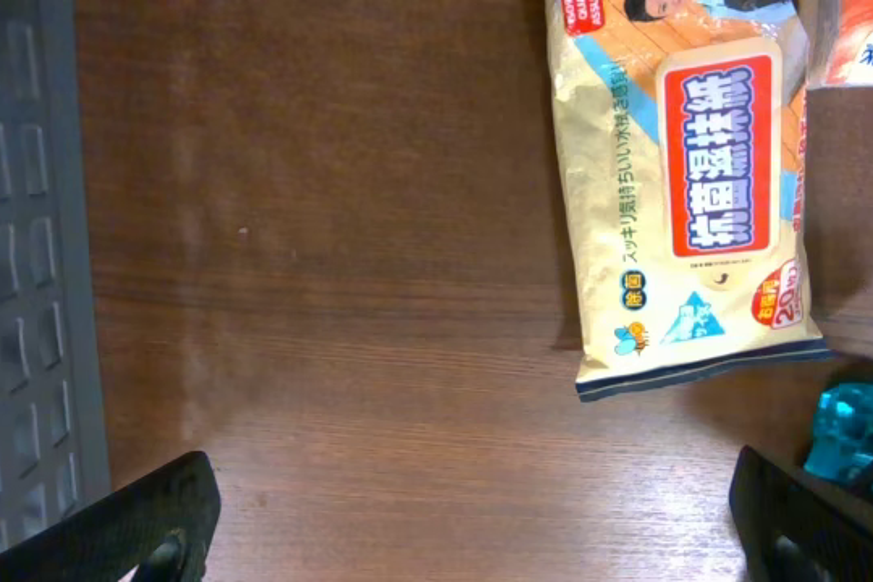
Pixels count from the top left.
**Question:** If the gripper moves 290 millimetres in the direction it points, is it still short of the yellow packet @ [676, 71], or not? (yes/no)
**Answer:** No

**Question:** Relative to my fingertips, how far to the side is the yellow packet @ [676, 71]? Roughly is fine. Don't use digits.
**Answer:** Right eighty-eight millimetres

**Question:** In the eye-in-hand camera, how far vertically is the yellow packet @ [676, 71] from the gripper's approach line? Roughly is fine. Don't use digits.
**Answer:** Up fifty-eight millimetres

